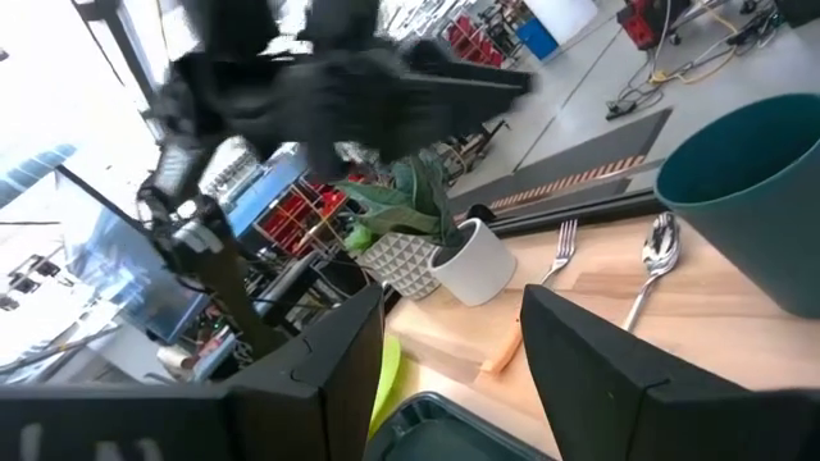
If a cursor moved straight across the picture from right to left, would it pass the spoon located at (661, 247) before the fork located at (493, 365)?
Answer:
Yes
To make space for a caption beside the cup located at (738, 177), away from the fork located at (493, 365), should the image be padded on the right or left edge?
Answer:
Right
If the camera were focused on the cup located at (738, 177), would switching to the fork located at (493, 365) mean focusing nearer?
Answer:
No
